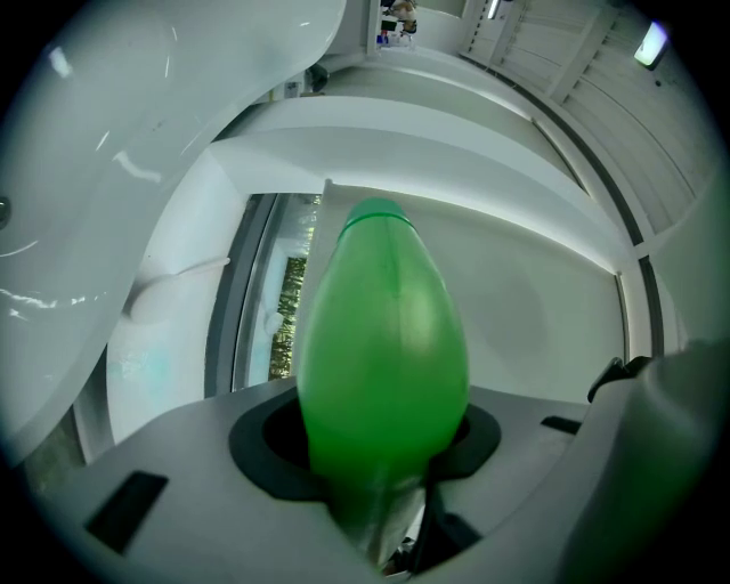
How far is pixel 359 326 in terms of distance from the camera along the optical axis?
5.9 centimetres

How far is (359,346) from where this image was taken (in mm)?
58

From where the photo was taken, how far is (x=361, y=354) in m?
0.058
